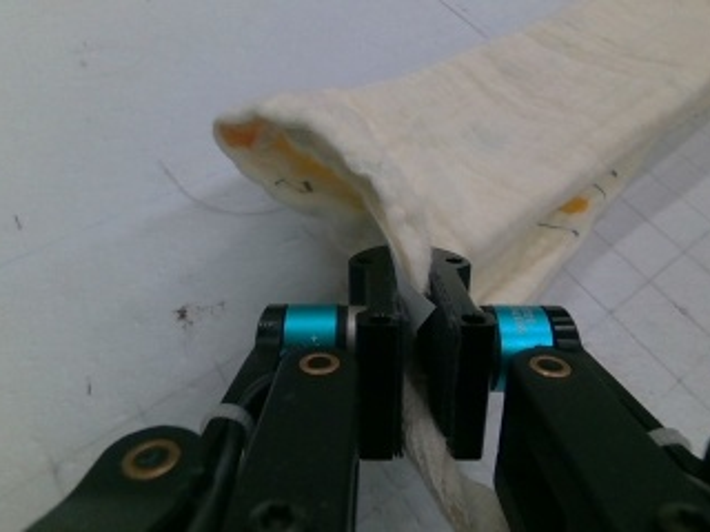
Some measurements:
lens-to-spot at 32,111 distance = 16.1 cm
the spot at 609,391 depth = 6.3 cm
the spot at 589,78 depth (from camera) = 16.3 cm
the spot at 657,291 distance from lens = 14.3 cm
the spot at 229,289 distance to camera = 13.2 cm
the spot at 32,111 ↔ the spot at 76,129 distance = 1.8 cm
